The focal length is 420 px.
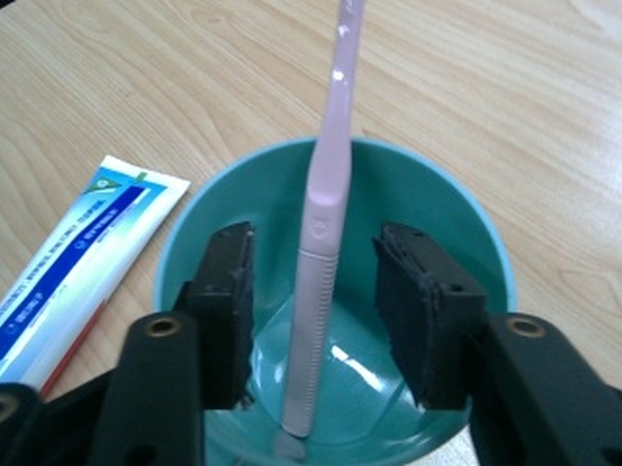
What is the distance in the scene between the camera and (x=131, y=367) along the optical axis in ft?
0.194

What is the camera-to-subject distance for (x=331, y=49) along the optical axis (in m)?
0.290

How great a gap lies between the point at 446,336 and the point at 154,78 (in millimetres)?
279

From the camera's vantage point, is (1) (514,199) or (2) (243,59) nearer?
(1) (514,199)

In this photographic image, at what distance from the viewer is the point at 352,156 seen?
0.126 m

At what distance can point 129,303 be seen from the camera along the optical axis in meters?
0.208

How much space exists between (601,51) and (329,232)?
0.258 m

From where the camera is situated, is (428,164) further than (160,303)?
Yes

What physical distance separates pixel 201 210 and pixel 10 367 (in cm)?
12.3

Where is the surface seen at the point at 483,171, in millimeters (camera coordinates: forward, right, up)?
(237, 93, 33)

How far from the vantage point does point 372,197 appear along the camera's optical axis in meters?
0.139

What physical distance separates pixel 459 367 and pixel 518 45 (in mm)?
273

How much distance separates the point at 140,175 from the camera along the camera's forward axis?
0.777 feet

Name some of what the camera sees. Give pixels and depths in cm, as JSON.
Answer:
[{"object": "teal cup", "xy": [461, 224], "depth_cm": 11.8}, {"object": "toothbrush", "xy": [325, 243], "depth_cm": 12.5}]

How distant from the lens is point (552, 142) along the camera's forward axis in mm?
244

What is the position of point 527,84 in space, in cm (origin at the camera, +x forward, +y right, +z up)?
(26.5, 13.1, 9.0)

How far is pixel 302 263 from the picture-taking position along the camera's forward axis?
0.425 ft

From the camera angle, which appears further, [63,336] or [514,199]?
[514,199]
